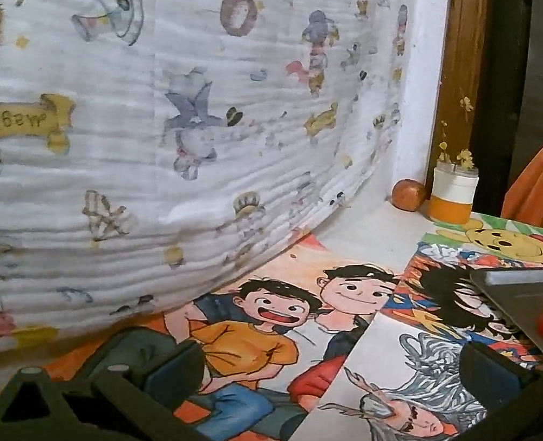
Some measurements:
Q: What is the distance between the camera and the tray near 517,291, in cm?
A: Approximately 39.9cm.
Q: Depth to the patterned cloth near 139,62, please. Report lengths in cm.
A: Looks like 20.9cm.
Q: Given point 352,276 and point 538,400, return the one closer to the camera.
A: Point 538,400 is the nearer one.
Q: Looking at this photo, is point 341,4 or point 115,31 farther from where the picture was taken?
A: Point 341,4 is deeper.
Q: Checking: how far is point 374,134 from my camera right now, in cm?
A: Looks like 53.0cm.
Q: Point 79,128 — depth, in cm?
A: Point 79,128 sits about 19.1cm away.
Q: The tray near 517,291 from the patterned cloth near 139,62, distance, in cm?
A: The distance is about 44.4cm.
